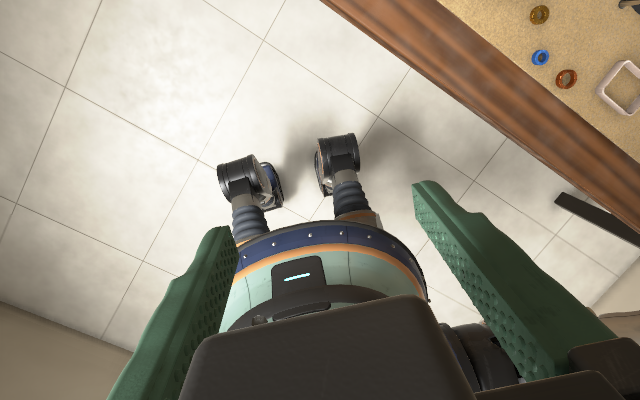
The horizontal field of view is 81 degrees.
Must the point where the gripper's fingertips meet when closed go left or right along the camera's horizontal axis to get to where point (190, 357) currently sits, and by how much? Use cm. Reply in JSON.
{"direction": "left", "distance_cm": 3.6}

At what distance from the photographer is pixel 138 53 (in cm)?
129.7

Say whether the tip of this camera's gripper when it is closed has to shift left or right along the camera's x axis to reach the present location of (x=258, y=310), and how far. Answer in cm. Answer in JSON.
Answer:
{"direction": "left", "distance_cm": 7.9}

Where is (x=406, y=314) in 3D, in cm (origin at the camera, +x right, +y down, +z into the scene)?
(1.0, 1.4, 4.5)

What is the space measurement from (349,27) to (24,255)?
153.8 centimetres

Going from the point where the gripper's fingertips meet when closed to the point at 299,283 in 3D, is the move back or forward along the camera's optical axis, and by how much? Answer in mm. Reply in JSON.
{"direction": "forward", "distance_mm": 331}

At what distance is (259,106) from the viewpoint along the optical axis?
54.88 inches

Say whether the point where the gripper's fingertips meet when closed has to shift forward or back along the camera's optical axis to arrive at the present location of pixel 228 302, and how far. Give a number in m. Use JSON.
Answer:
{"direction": "forward", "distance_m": 0.370}

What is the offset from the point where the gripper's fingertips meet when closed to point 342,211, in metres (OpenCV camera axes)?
(0.053, 0.018, 0.744)

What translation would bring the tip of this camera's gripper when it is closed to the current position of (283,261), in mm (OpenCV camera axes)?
(-54, 79, 373)

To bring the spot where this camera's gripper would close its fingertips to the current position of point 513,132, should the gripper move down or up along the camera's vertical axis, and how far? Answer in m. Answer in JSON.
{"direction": "up", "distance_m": 0.142}

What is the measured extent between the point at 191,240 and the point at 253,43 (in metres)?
0.806

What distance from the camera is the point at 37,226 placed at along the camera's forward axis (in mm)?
1471

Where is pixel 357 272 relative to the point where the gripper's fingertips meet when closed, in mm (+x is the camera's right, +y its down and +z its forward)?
(50, 91, 353)

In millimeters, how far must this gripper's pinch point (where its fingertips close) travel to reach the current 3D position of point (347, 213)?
726

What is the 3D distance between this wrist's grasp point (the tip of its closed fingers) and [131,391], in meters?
0.099

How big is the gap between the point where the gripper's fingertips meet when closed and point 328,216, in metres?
1.404

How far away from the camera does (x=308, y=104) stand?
4.618 ft

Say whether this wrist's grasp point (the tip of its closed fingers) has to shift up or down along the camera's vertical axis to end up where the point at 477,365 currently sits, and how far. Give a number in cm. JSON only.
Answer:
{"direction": "down", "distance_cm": 15.6}

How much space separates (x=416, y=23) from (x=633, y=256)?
1.825 m
